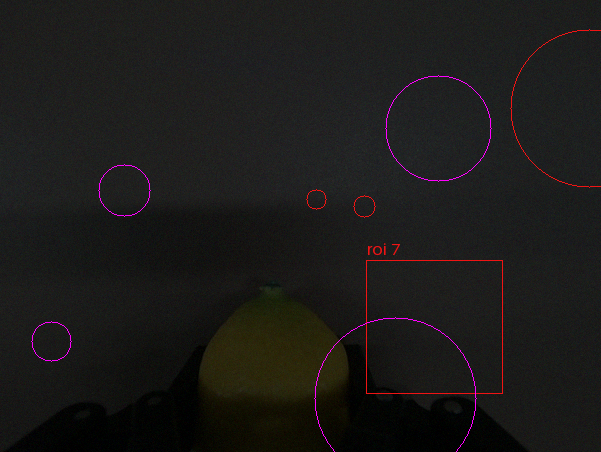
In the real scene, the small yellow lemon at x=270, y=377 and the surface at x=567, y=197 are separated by 0.146 meters, point to point.
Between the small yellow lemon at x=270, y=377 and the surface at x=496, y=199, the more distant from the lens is the surface at x=496, y=199.
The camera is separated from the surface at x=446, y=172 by 0.155 meters.
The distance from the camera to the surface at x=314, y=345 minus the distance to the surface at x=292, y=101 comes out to -0.029 meters.
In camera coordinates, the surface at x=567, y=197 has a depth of 0.157 meters.
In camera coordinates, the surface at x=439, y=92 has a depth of 0.152 meters.
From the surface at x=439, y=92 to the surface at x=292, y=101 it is 0.062 meters.
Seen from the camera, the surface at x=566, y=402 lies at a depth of 0.166 meters.
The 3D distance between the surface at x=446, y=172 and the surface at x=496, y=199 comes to 0.025 meters.
